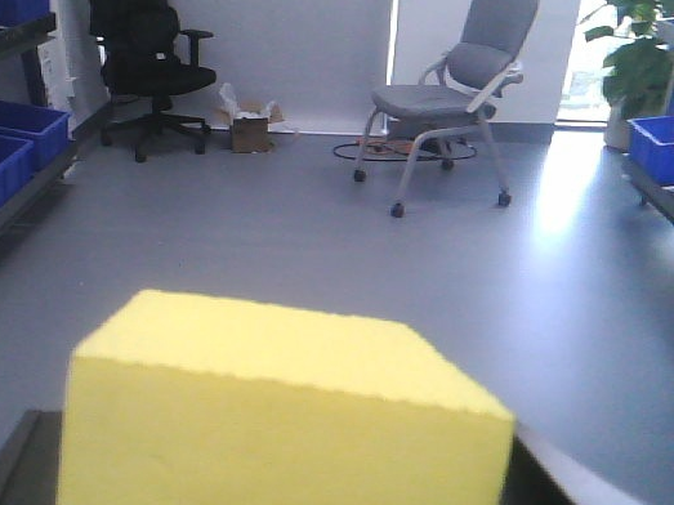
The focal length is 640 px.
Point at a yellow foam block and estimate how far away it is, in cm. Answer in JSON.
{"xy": [266, 456], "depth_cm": 7.5}
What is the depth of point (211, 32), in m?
3.567
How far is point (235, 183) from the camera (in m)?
3.174
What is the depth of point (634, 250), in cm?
251.8
